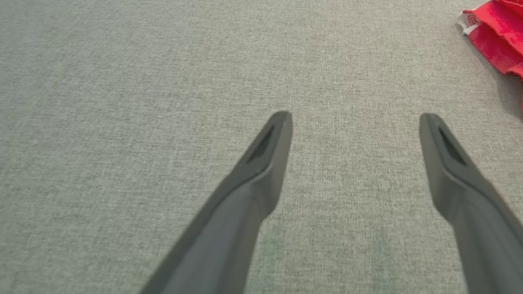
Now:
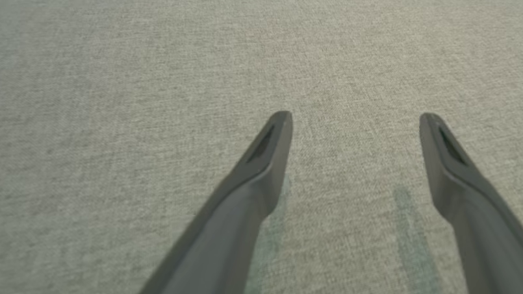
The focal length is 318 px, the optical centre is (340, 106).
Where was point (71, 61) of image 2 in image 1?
[302, 1]
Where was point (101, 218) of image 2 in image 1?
[337, 70]
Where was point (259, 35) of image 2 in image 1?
[406, 3]
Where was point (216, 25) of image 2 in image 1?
out of view
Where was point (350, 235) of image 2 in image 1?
[460, 103]
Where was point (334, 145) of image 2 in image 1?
[453, 65]
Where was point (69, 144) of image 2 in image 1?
[314, 38]
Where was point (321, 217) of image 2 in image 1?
[445, 93]
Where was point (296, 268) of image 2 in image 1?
[431, 108]
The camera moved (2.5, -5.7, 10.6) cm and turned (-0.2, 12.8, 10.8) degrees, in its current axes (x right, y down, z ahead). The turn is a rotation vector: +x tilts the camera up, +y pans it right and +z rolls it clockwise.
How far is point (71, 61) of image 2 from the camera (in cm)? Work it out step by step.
Same point in image 1: (302, 1)
Lens distortion: too large to triangulate
Depth ≈ 15.4 cm
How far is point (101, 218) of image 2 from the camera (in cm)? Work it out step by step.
Same point in image 1: (337, 70)
Lens distortion: too large to triangulate
Depth ≈ 10.1 cm
